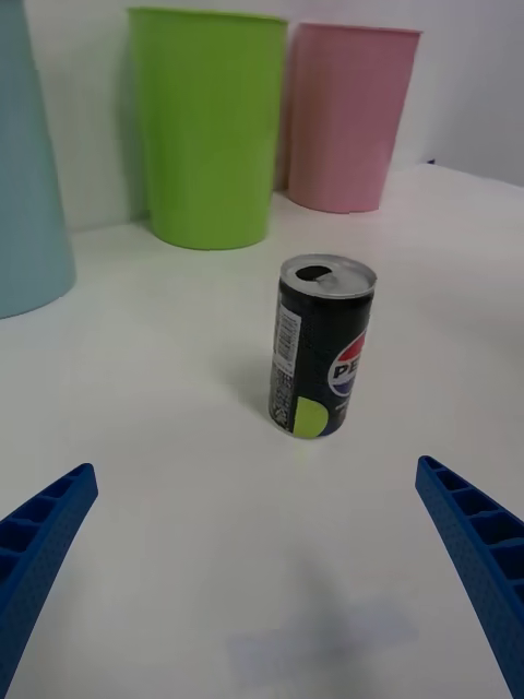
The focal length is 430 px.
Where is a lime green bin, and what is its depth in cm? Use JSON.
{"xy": [205, 127], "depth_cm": 42.1}
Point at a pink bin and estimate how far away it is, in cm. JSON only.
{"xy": [347, 118], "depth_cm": 55.9}
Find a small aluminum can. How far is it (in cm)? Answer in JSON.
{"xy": [321, 345], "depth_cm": 22.9}
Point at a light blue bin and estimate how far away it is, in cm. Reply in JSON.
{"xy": [27, 185], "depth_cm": 33.2}
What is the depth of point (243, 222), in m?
0.494
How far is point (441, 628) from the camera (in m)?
0.180
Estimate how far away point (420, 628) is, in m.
0.180
